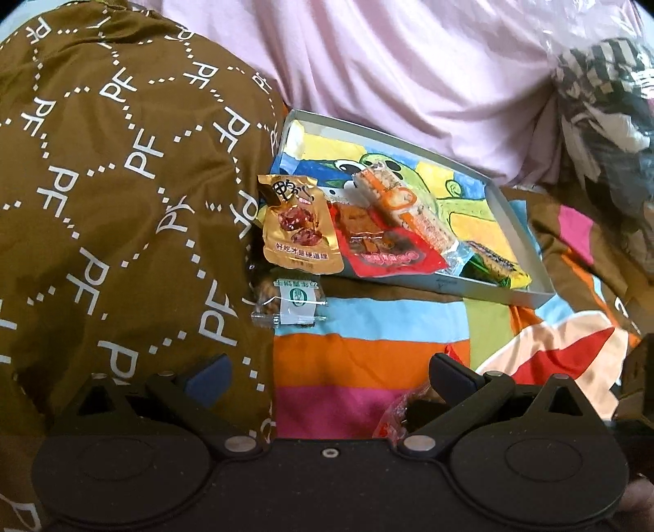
- which one is more distant the shallow grey box at 470,285 or pixel 579,296
- Between the shallow grey box at 470,285 and pixel 579,296, the greater distance from the camera belongs to pixel 579,296.
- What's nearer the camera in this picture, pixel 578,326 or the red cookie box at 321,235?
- The camera can't see the red cookie box from here.
- Report the depth value at pixel 362,130.
- The camera sees pixel 362,130 at a depth of 400 mm.
- Estimate how far from the lens the gold packet at 299,225 is.
- The distance from the camera to the gold packet at 299,225 is 228 mm.
- Along the viewing direction, how far away is pixel 403,55?
- The z-distance from the camera to pixel 403,55 is 378 mm.
